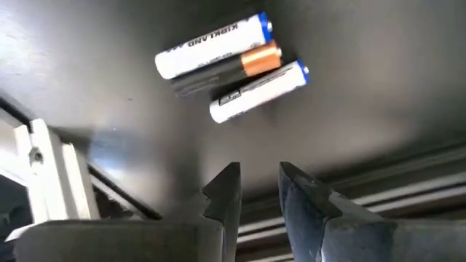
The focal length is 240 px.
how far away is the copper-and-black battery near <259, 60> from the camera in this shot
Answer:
Somewhere near 8.3 cm.
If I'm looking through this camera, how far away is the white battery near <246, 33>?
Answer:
Roughly 7.7 cm.
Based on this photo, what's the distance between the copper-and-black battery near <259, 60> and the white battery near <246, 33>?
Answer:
That's roughly 1.0 cm.
